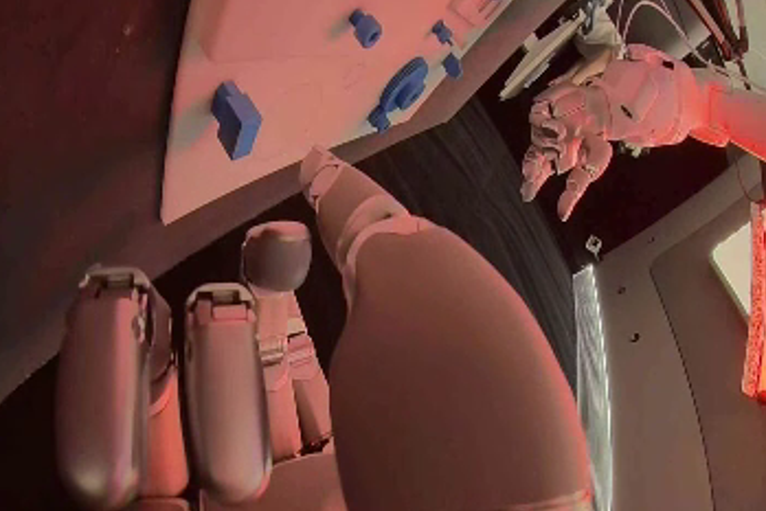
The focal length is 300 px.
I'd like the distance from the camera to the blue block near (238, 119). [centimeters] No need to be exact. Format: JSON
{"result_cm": 12}
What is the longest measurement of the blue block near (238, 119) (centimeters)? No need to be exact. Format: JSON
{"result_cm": 3}
